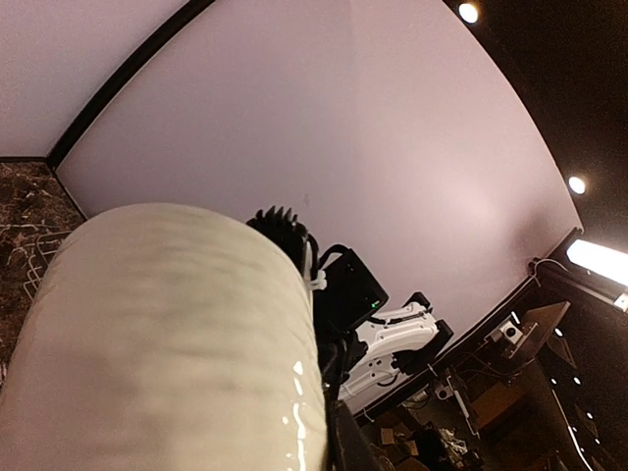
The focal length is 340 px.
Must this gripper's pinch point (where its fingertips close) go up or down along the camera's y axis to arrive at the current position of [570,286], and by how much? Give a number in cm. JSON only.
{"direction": "down", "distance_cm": 4.9}

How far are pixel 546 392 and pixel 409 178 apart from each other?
19.485 ft

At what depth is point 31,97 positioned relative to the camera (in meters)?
0.455

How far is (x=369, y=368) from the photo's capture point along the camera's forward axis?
1.701 ft

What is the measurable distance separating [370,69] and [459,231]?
402mm

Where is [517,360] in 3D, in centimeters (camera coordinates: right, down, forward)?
(46.9, 27.4, 61.0)

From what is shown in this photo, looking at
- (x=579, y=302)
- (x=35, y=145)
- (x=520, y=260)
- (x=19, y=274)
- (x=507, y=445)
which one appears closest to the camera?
(x=19, y=274)

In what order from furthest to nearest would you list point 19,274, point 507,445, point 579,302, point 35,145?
1. point 507,445
2. point 35,145
3. point 579,302
4. point 19,274

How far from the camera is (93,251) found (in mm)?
77

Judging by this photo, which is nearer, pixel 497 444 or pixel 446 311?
pixel 446 311

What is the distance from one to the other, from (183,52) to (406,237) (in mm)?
645

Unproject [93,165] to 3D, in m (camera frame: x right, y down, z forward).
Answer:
(-0.508, -0.171, 0.686)

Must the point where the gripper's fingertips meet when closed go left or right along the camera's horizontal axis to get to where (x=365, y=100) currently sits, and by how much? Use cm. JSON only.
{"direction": "right", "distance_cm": 12.2}

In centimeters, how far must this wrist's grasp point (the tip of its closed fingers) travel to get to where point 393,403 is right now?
79.1

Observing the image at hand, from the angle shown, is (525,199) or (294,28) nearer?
(294,28)

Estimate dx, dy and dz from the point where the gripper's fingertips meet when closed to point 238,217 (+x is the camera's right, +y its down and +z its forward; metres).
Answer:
(-0.143, -0.095, 0.607)

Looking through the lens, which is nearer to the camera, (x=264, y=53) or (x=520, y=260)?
(x=264, y=53)

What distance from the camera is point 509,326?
2.343 ft

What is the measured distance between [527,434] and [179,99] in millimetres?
6163

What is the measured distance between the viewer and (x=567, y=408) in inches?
142.10

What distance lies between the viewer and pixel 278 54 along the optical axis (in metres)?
0.642

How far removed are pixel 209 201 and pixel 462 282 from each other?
0.596 meters

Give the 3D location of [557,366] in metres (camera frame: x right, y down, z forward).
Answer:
(4.147, 2.130, 4.176)

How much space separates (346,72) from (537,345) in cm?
70.7

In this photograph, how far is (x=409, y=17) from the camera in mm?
619

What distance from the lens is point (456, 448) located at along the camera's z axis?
2.988 meters

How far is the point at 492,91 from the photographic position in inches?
25.23
